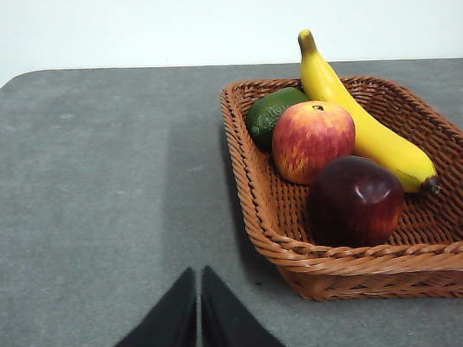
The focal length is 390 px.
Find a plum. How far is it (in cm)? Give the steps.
Location: (354, 200)
Edges: (308, 197), (401, 206)
Apparent span = √((401 − 308)² + (206 − 197)²) = 93 px
Actual span ≈ 6.2 cm
Depth = focal length × actual span / apparent span = 390 × 6.2 / 93 = 26.0 cm
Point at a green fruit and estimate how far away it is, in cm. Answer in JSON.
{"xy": [271, 114], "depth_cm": 38.3}
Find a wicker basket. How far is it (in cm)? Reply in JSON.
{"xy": [280, 245], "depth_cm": 21.7}
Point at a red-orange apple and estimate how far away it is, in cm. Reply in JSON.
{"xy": [312, 140], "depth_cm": 32.0}
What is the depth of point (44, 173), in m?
0.402
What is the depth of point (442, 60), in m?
0.713
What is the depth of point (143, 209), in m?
0.349
